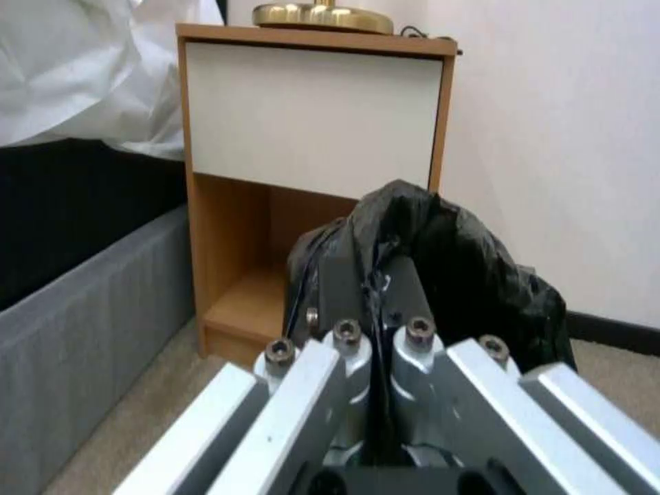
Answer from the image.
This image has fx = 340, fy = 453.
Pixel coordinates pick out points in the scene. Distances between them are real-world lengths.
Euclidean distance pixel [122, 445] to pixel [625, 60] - 39.2 in
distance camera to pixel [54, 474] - 17.0 in
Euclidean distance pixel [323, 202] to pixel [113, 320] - 19.0 in
